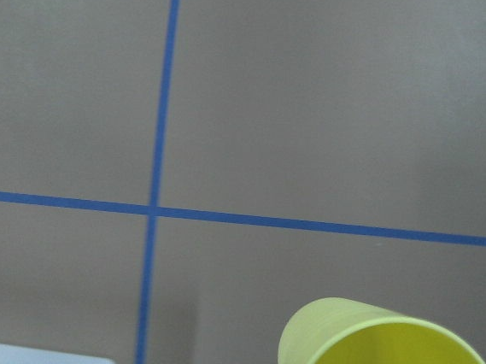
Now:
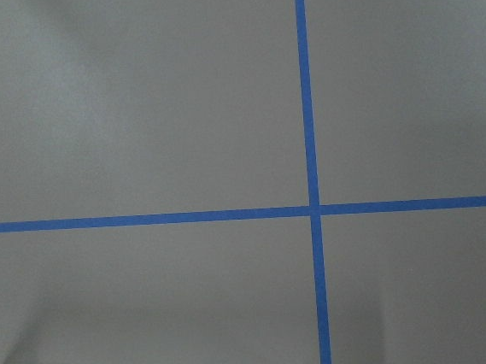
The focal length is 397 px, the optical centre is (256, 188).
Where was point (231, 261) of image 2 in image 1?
[66, 248]
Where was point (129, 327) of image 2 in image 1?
out of view
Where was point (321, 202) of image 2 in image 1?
[160, 204]
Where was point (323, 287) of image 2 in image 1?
[148, 282]
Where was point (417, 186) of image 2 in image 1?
[248, 200]
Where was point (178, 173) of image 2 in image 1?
[27, 159]
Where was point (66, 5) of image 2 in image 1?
out of view
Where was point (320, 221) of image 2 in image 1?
[156, 221]
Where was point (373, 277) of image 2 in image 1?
[195, 277]
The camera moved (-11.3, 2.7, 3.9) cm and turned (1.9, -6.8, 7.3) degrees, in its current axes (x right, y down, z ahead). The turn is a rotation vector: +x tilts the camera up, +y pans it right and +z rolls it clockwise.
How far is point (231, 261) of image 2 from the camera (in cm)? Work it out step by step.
Same point in image 1: (66, 248)
Lens distortion: small
Without the rotation = (66, 248) rotated by (-1.9, 6.8, -7.3) degrees = (129, 278)
Parallax in x = 129 - 231 = -102 px
Pixels from centre = 129 - 256 = -127 px
Depth = (focal length × move right - pixels from centre × move ahead) / parallax = (397 × (-11.3) - (-127) × 3.9) / (-102) = (-4486.1 - (-495.3)) / (-102) = -3990.8 / (-102) = 39.1 cm
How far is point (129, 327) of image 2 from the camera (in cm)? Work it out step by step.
Same point in image 1: out of view, so can't triangulate
Estimated depth ≈ 38.9 cm
